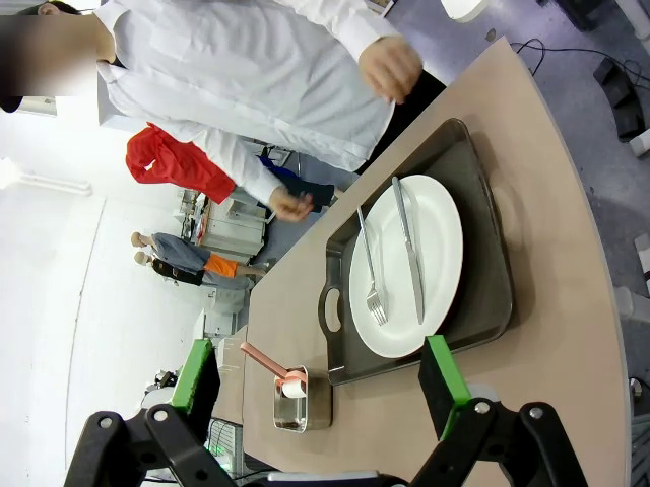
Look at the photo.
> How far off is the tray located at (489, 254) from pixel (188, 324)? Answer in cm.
532.8
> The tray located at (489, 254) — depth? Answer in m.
0.384
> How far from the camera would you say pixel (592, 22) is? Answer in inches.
37.9
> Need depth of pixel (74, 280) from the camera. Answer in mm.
4249
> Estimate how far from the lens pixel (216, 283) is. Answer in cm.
488.3
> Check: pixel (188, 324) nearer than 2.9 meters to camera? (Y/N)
N
